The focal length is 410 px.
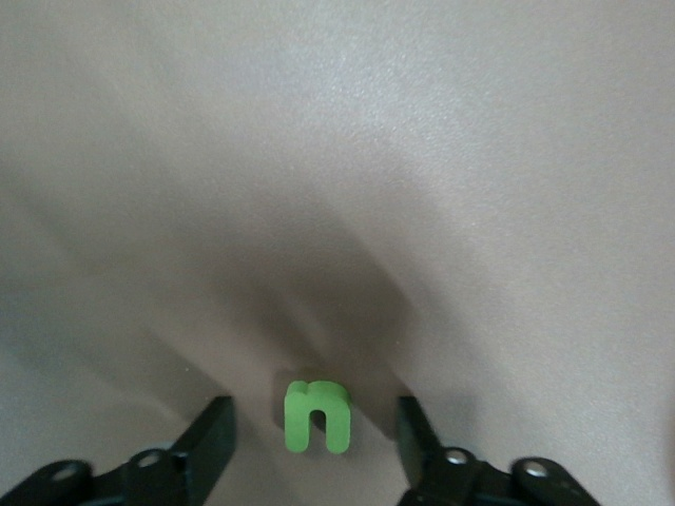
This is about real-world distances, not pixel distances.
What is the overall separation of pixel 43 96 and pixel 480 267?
152mm

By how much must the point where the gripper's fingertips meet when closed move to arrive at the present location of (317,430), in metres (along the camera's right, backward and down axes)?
(0.002, 0.013, 0.002)

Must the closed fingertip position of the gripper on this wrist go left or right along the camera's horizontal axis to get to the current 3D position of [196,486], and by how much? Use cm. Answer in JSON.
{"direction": "left", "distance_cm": 3.1}

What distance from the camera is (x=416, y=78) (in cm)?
12.7

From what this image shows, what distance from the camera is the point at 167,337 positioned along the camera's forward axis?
144mm

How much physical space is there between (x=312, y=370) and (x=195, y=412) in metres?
0.05

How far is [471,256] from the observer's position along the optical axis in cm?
13.8

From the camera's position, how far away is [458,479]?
102 mm

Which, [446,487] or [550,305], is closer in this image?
[446,487]

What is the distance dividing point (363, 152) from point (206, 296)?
7.2cm

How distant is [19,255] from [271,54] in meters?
0.11

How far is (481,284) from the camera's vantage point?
14.0 centimetres

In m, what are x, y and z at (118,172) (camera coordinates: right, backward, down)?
(-0.073, -0.133, -0.028)

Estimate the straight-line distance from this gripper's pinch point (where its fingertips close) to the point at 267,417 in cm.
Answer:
2.2

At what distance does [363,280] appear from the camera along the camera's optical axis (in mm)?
139

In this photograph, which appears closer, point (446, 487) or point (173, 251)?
point (446, 487)

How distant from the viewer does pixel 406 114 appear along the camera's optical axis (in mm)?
129

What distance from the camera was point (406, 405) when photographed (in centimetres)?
14.5

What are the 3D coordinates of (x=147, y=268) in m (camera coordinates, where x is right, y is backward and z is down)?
(-0.066, -0.139, 0.004)

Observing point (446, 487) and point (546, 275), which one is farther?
point (546, 275)

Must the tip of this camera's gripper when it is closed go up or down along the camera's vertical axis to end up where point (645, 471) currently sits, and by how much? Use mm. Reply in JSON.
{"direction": "down", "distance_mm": 19}

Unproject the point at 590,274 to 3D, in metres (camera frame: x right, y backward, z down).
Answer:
(0.085, -0.139, 0.006)

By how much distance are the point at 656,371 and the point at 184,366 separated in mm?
170

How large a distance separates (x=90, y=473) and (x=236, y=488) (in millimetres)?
67

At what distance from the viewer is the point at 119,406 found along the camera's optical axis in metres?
0.15
